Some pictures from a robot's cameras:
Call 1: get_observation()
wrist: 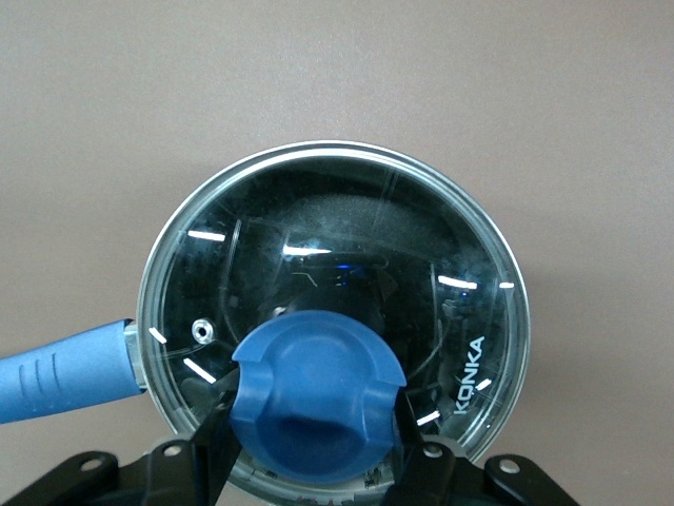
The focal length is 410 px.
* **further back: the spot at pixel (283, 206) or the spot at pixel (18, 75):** the spot at pixel (18, 75)
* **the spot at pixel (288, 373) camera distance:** 13.9 centimetres
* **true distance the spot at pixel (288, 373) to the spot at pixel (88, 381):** 11.4 centimetres
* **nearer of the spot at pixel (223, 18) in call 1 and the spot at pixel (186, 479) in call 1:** the spot at pixel (186, 479) in call 1
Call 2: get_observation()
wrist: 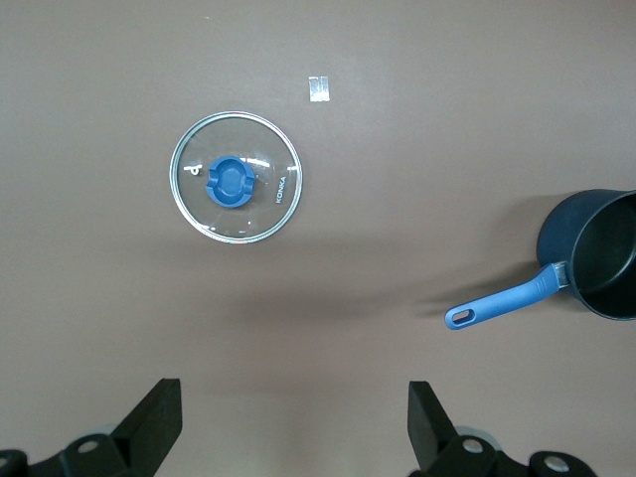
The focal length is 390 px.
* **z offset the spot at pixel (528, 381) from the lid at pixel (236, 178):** 13.2 centimetres
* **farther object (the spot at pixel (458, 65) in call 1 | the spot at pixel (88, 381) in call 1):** the spot at pixel (458, 65) in call 1
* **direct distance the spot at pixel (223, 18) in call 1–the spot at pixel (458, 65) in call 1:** 14.0 centimetres
